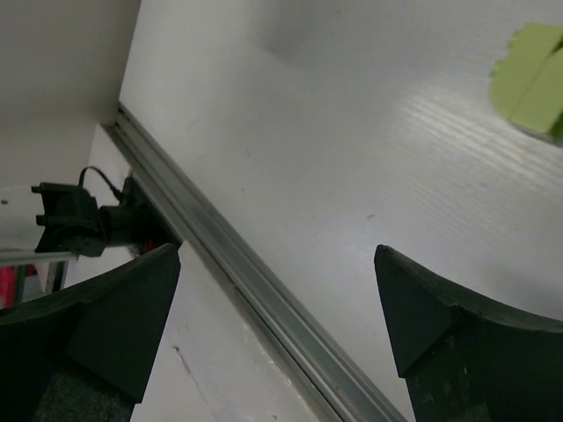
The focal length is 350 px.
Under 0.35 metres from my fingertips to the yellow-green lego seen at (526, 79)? Yes.
